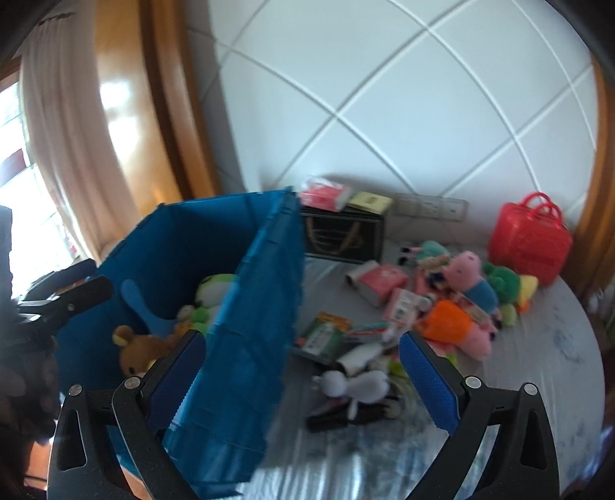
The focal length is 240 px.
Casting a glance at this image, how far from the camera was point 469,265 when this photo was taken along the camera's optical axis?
43.9cm

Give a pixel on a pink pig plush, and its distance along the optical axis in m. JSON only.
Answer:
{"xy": [471, 275], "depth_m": 0.444}

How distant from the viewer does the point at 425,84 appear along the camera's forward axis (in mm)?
445

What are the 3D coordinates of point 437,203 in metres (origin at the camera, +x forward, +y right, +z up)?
(0.660, 0.433, 0.195)

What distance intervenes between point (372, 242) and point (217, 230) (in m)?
0.42

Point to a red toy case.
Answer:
(532,240)

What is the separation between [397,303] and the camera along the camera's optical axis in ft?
1.70

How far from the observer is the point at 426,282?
0.55 metres

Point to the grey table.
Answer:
(557,346)

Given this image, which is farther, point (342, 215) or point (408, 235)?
point (408, 235)

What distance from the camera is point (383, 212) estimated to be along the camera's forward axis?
1.974ft

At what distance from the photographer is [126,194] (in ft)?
3.29

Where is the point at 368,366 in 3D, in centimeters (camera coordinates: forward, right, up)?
(42.3, 12.7, -19.9)

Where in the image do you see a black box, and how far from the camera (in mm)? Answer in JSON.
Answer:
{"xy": [341, 237], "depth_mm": 666}

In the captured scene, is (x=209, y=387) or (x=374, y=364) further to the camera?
(x=374, y=364)

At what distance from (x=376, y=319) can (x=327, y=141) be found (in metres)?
0.52

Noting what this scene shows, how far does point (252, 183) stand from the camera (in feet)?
2.61

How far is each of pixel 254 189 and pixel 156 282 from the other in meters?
0.47

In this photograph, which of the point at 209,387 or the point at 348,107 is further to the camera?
the point at 348,107

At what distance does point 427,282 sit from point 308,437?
453 mm

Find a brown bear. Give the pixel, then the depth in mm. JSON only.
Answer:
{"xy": [134, 350], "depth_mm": 315}

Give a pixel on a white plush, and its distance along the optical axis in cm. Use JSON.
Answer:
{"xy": [357, 387], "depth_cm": 37.9}

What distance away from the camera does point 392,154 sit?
2.013ft
